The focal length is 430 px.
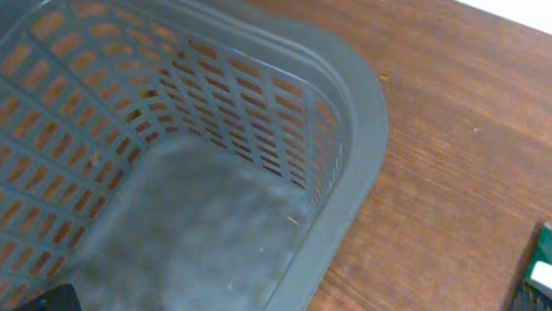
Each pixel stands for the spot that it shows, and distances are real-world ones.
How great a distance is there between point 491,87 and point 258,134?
0.317 meters

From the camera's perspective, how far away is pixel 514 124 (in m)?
0.502

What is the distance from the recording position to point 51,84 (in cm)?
37.1

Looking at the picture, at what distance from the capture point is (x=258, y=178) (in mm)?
497

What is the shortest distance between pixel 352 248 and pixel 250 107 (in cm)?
22.2

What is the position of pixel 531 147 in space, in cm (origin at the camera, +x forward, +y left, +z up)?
(48.9, -29.9, 0.9)

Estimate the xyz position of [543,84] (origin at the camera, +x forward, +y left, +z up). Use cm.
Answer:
(51.4, -33.0, 8.7)

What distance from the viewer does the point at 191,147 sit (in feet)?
1.730

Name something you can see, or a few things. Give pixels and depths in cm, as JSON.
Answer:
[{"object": "grey basket", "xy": [364, 112], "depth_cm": 21.9}]

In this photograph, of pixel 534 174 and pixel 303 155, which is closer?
pixel 303 155

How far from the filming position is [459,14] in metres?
0.569

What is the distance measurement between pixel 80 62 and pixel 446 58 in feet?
1.396

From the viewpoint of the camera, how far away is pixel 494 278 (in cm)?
44.4

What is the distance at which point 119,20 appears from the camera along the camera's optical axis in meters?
0.343

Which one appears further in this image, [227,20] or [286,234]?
[286,234]

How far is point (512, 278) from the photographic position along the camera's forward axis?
441 millimetres

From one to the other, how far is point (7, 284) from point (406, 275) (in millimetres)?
398

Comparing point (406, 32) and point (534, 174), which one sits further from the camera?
point (406, 32)
